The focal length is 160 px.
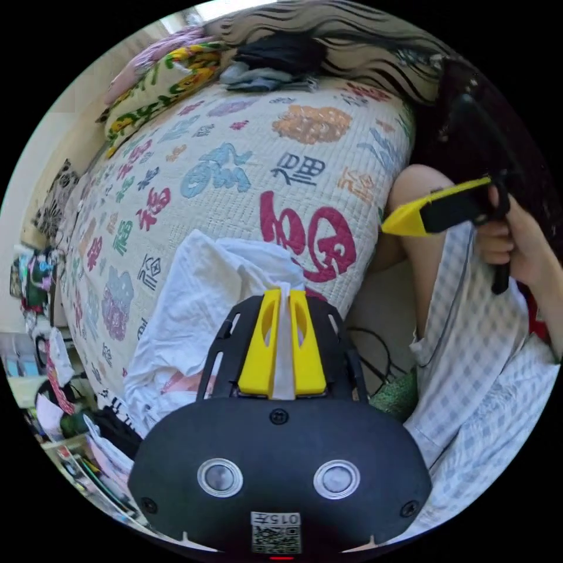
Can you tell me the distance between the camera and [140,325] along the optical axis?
273 millimetres

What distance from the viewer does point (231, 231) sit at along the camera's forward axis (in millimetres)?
245
